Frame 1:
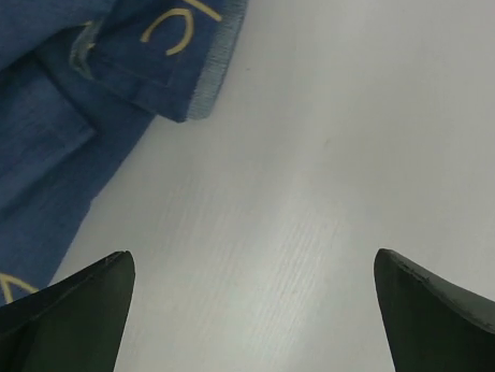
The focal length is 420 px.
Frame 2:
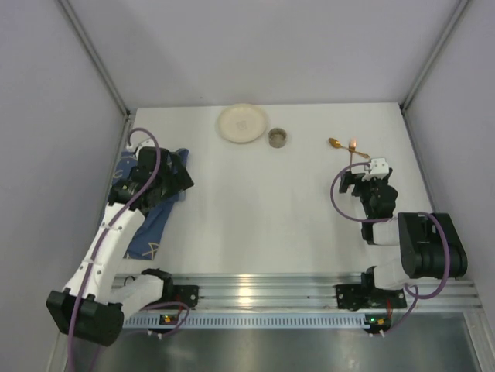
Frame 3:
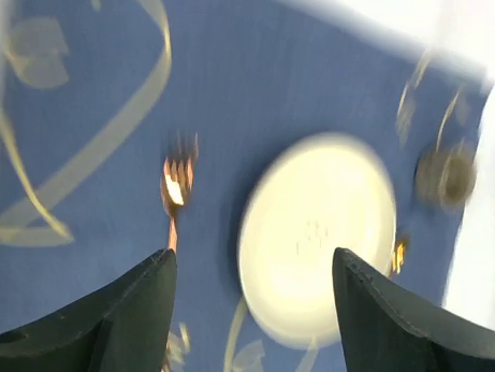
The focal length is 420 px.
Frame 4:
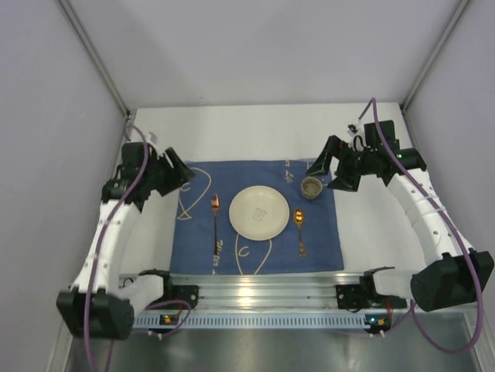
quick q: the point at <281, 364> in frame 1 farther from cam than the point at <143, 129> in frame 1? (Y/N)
Y
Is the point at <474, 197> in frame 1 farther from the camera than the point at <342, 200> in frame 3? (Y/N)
N
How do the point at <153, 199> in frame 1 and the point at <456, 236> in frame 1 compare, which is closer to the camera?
The point at <153, 199> in frame 1
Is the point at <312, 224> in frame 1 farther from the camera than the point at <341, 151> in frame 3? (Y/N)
N
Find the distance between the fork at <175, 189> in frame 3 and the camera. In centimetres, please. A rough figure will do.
34 centimeters
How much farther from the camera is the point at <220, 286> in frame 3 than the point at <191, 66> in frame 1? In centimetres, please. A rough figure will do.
8 centimeters
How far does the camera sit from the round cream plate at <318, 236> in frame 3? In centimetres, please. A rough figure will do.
43 centimeters
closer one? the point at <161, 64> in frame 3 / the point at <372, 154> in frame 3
The point at <161, 64> in frame 3
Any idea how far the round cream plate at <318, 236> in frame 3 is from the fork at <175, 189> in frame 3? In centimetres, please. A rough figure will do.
16 centimeters
